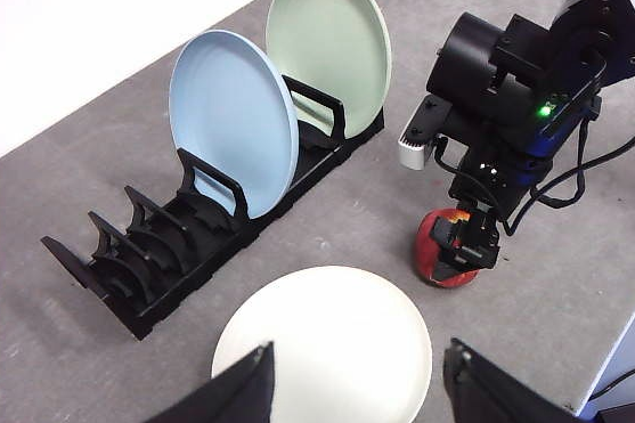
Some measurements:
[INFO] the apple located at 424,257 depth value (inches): 20
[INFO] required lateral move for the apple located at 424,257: right
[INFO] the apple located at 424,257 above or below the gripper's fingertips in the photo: above
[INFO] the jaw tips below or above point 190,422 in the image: above
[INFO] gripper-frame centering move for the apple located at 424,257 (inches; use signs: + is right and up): [2, -4]
